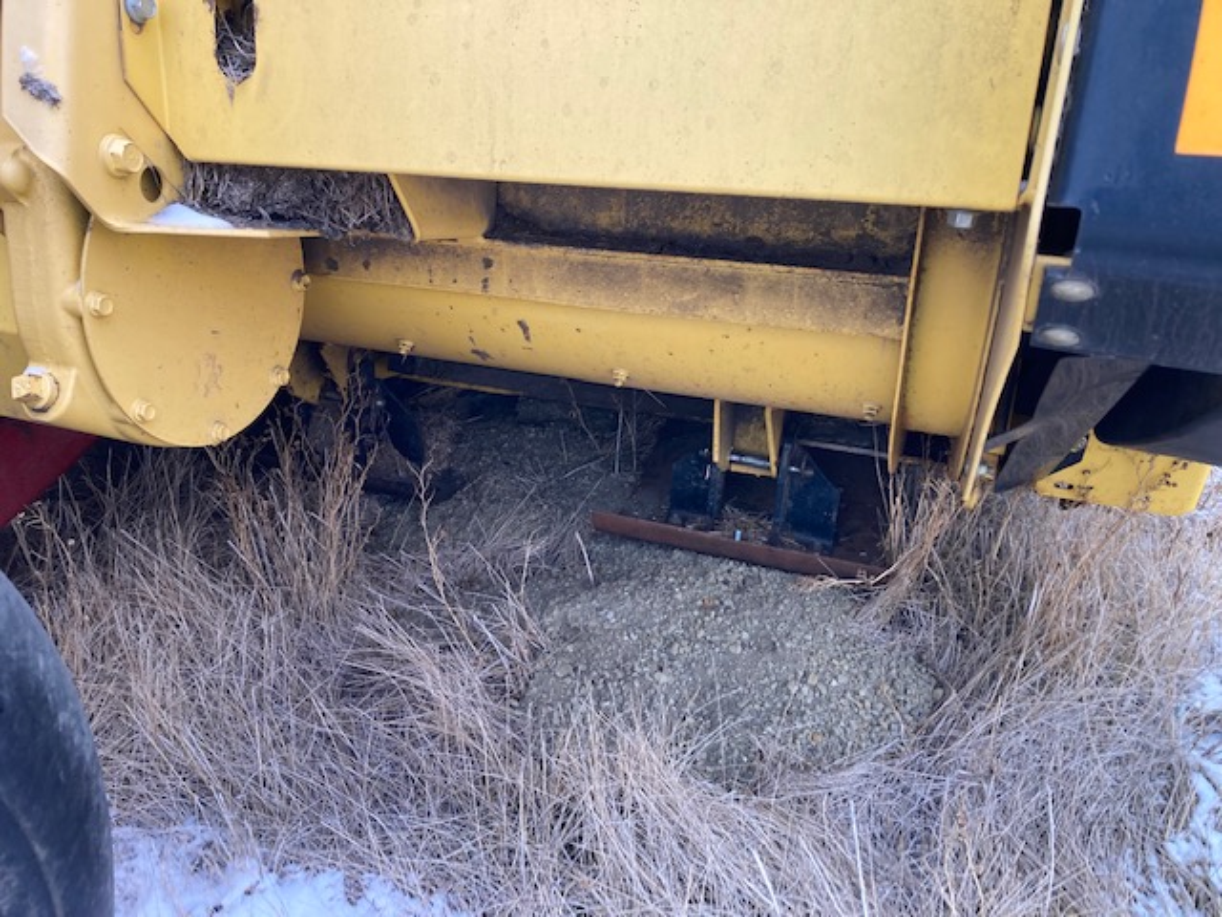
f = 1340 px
- Please tell me how long the dead grass clump seen at (296, 199) is. Answer in m.
- ~0.26 m
- Any idea how wide the round metal disc is (m)?
- ~0.26 m
- From where the camera stands, is the dead grass clump seen at (296, 199) or the red metal part seen at (732, 547) closer?
- the dead grass clump
- Measure longest side of the red metal part seen at (732, 547). Answer in m.
- ~0.43 m
